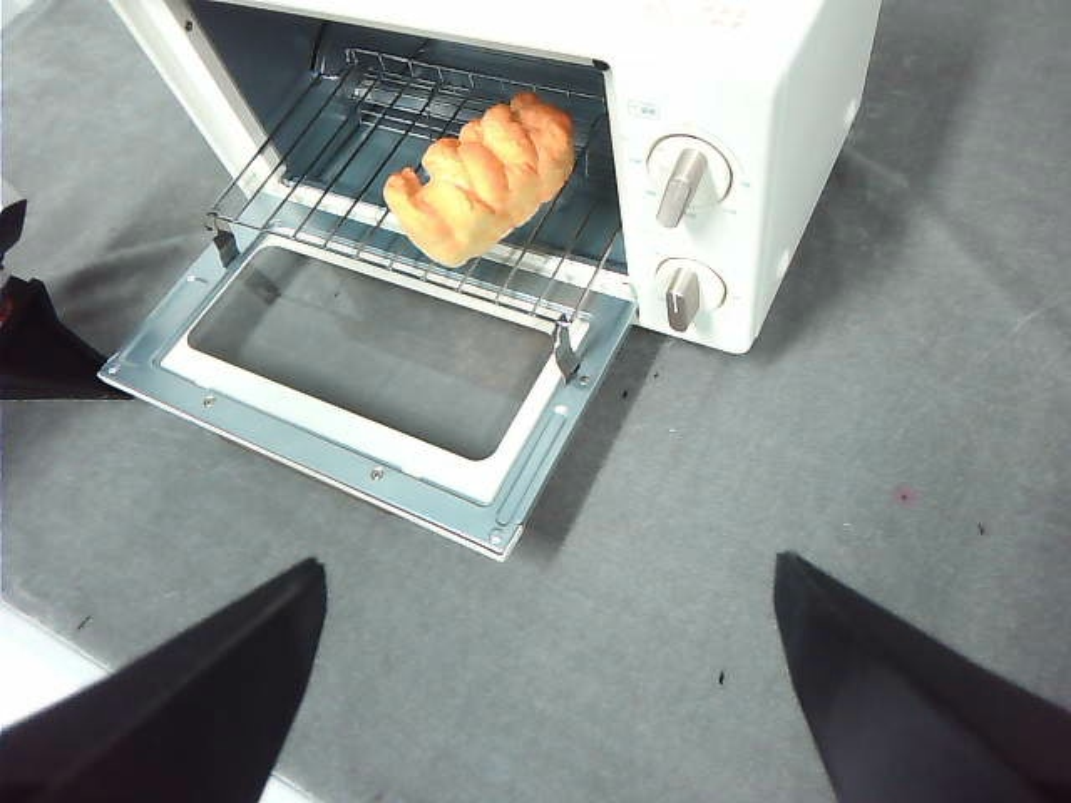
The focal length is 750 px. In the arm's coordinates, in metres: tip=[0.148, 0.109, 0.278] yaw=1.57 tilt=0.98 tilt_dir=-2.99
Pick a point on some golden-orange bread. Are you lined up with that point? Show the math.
Golden-orange bread: at (507, 163)
Where the gripper would land, going straight down: (676, 790)
Error right in the picture ≈ -0.053 m
Error up in the picture ≈ 0.279 m
Picture right, in the arm's axes = (cos(yaw), sin(yaw)) = (cos(1.57), sin(1.57)) = (0.001, 1.000)
Picture up, in the arm's axes = (-sin(yaw), cos(yaw)) = (-1.000, 0.001)
Move = error right × picture right + error up × picture up = -0.053 × (0.001, 1.000) + 0.279 × (-1.000, 0.001) = (-0.279, -0.053) m
New position = tip + move = (0.148, 0.109) + (-0.279, -0.053) = (-0.131, 0.056) m
Length of the move = √((-0.279)² + (-0.053)²) = 0.284 m
Lined up (within 0.02 m)? 0.284 ≥ 0.02, so no
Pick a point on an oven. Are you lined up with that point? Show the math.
Oven: at (419, 383)
Where the gripper would land, going straight down: (676, 790)
Error right in the picture ≈ -0.139 m
Error up in the picture ≈ 0.228 m
Picture right, in the arm's axes = (cos(yaw), sin(yaw)) = (cos(1.57), sin(1.57)) = (0.001, 1.000)
Picture up, in the arm's axes = (-sin(yaw), cos(yaw)) = (-1.000, 0.001)
Move = error right × picture right + error up × picture up = -0.139 × (0.001, 1.000) + 0.228 × (-1.000, 0.001) = (-0.228, -0.139) m
New position = tip + move = (0.148, 0.109) + (-0.228, -0.139) = (-0.080, -0.030) m
Length of the move = √((-0.228)² + (-0.139)²) = 0.267 m
Lined up (within 0.02 m)? 0.267 ≥ 0.02, so no
